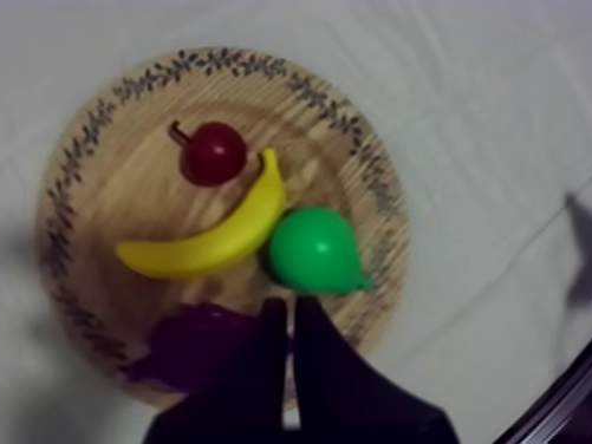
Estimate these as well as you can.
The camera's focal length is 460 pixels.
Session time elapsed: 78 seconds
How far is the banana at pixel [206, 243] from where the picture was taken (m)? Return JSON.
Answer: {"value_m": 0.352}
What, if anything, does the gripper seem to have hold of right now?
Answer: Nothing clearly; it overlaps the purple object
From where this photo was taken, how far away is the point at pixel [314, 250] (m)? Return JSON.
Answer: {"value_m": 0.343}
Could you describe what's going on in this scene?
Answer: A round, wood-toned plate with a dark leafy pattern on its rim sits on a pale, creased surface. On it are a yellow banana, a round red fruit with a stem, a rounded green item with a small tip and a purple object. Dark gripper fingers reach in from the bottom, partly covering the purple object.
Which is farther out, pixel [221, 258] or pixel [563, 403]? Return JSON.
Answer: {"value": "pixel [563, 403]"}
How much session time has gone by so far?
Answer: The elapsed session time is 78 seconds.
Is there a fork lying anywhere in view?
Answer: No, there is no fork in view.
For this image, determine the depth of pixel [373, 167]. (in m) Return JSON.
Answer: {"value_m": 0.416}
